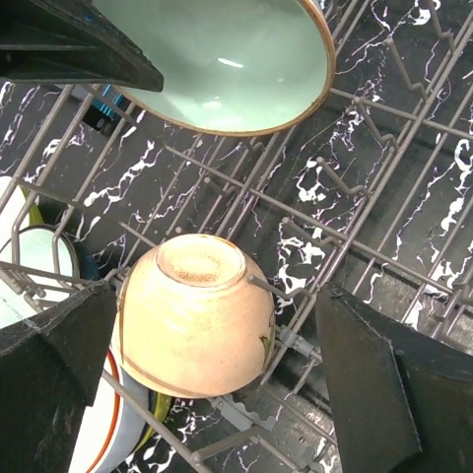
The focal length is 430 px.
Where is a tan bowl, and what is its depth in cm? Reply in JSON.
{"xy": [192, 332], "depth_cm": 25.1}
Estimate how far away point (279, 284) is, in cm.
38.2
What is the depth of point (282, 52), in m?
0.207
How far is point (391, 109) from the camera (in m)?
0.342
